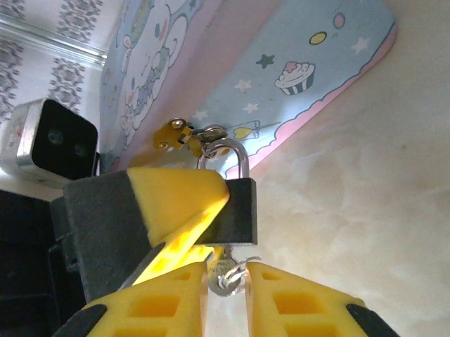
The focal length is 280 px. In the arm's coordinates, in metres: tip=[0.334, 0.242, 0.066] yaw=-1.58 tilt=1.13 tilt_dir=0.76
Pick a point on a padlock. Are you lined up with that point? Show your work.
Padlock: at (233, 227)
Where the gripper would land if lowered vertically: (328, 267)
Error right in the image ≈ -0.012 m
Error up in the image ≈ 0.017 m
Image right, in the arm's axes = (cos(yaw), sin(yaw)) = (cos(-1.58), sin(-1.58)) = (-0.009, -1.000)
Image up, in the arm's axes = (-sin(yaw), cos(yaw)) = (1.000, -0.009)
Move = error right · image right + error up · image up = -0.012 · (-0.009, -1.000) + 0.017 · (1.000, -0.009) = (0.017, 0.012) m
Goal = tip + move = (0.334, 0.242) + (0.017, 0.012) = (0.351, 0.254) m
Distance to move = √(0.017² + 0.012²) = 0.021 m
Lined up (within 0.02 m)? 0.021 ≥ 0.02, so no
